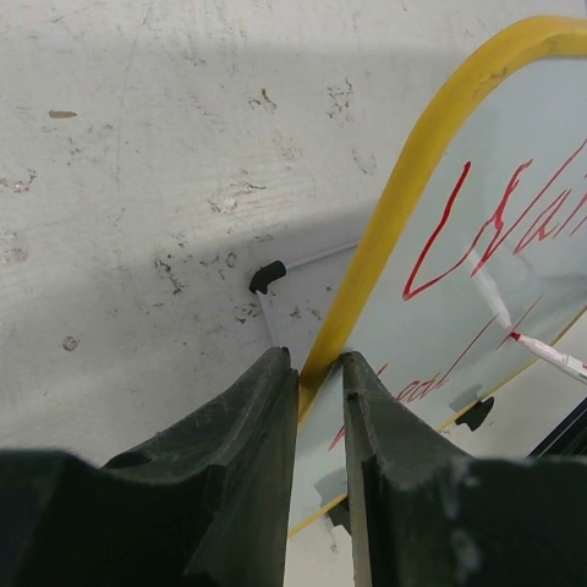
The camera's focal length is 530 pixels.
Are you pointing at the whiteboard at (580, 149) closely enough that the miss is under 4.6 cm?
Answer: Nope
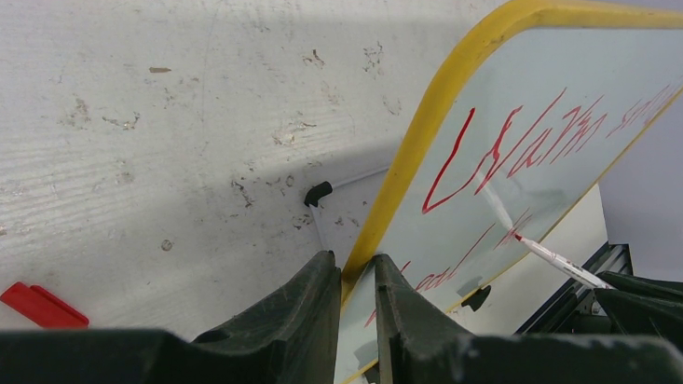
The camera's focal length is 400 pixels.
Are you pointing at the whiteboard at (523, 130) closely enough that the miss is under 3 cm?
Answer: Nope
